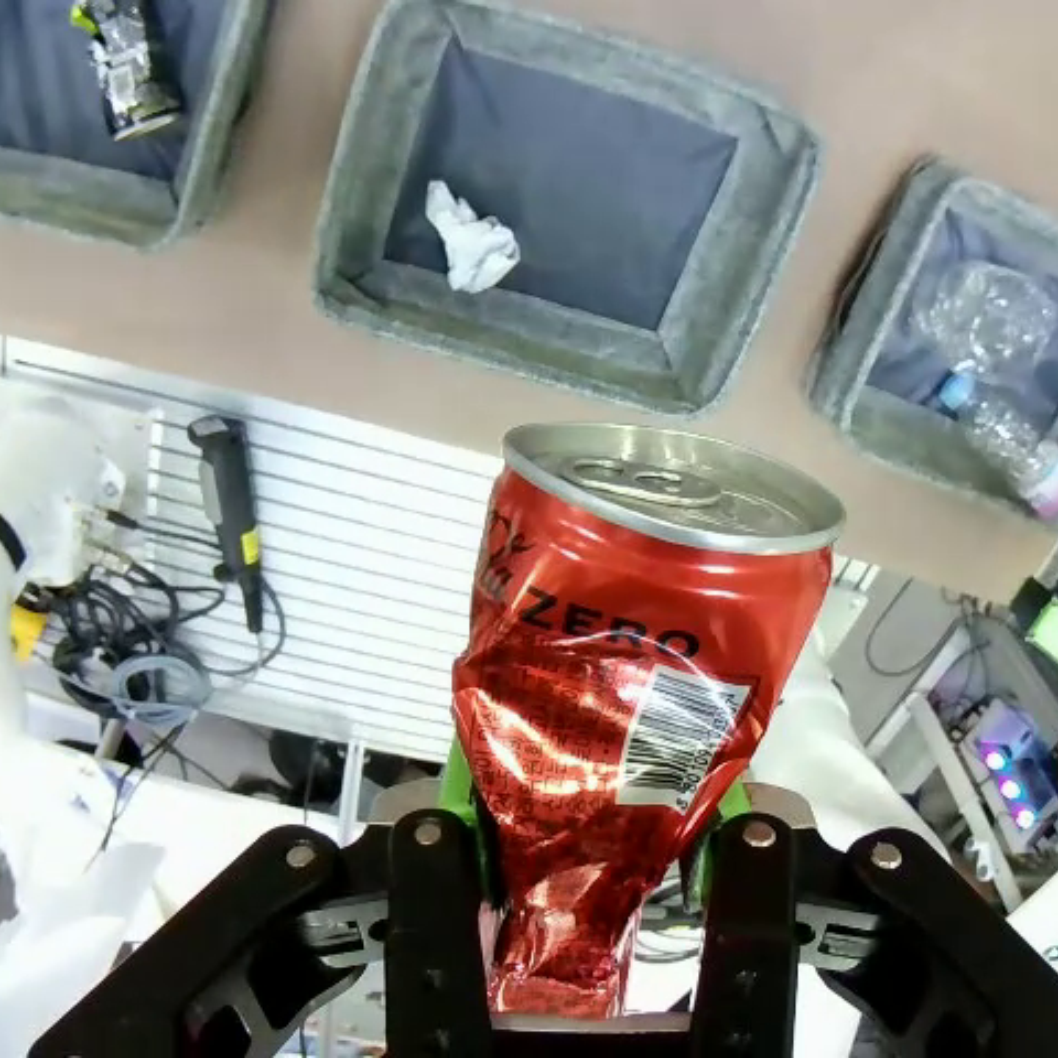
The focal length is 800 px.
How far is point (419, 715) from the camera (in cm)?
96.2
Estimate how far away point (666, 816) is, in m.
0.111
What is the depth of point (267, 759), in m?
0.982
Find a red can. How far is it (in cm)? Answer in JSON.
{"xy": [629, 706], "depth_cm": 10.6}
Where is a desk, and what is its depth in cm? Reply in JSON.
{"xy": [278, 375], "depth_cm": 56.5}
